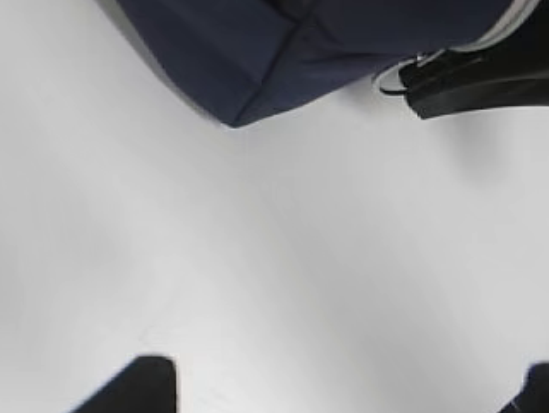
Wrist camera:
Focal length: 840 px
Point (389,173) has a depth from the camera of 14.5 inches.
Point (325,179) has a depth from the camera of 14.3 inches.
Point (192,220) has a depth from the camera of 13.7 inches.
